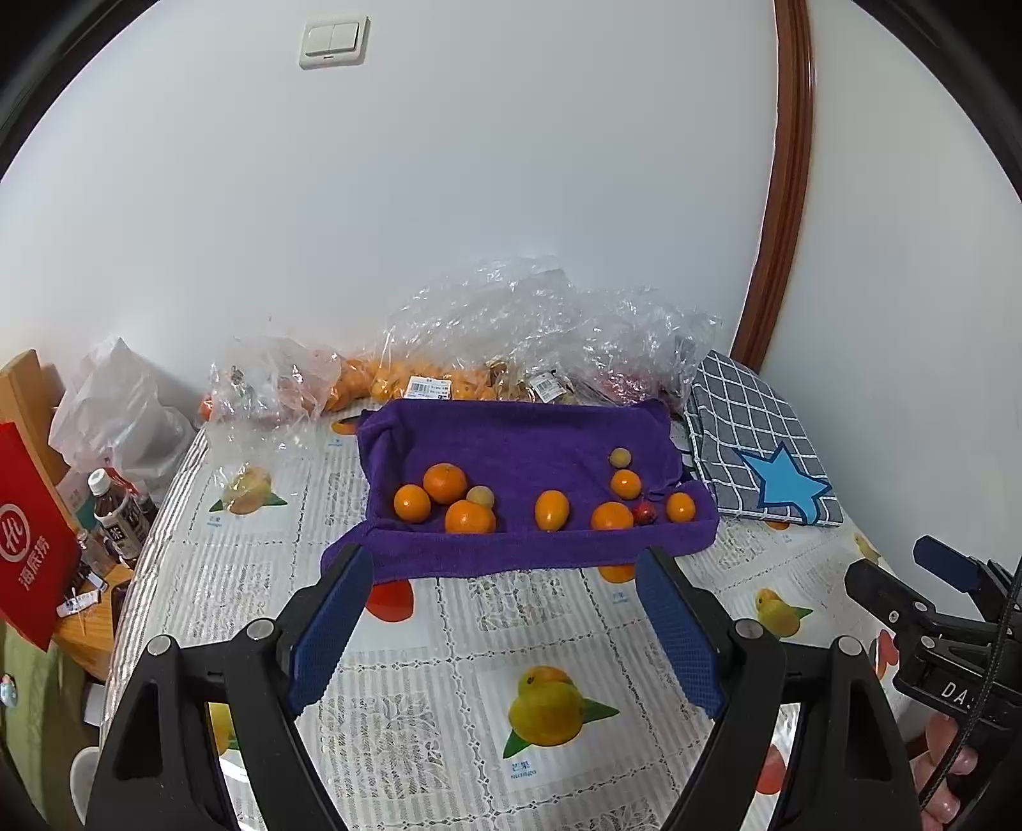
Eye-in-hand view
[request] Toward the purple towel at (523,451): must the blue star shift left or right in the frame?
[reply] Left.
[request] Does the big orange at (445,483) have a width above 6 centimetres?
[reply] No.
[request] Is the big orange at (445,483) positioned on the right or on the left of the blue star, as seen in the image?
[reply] Left.
